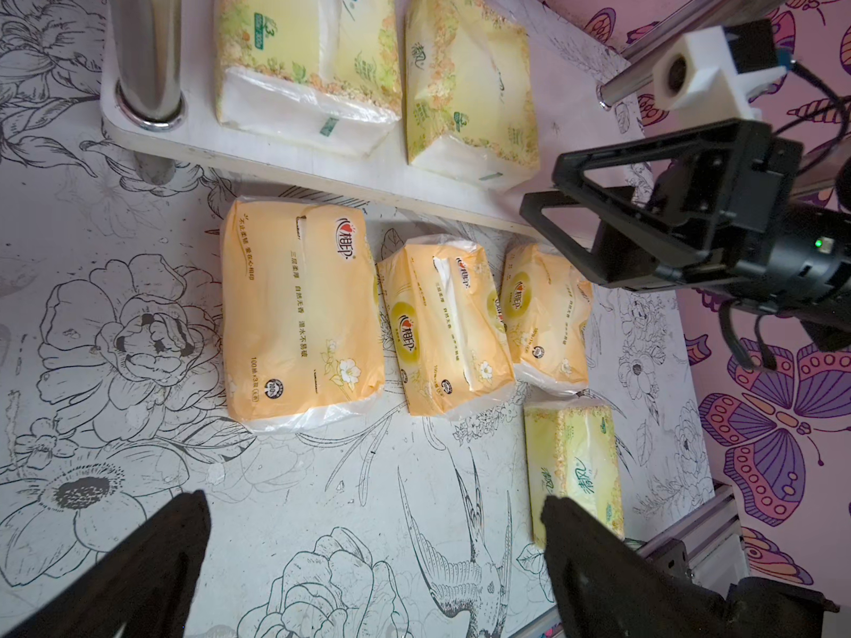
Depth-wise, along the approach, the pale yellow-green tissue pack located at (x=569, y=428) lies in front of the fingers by 0.195 m.
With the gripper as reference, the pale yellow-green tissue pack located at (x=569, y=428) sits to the right.
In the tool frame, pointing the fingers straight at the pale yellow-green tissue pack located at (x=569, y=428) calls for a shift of 0.182 m to the right and 0.158 m down.
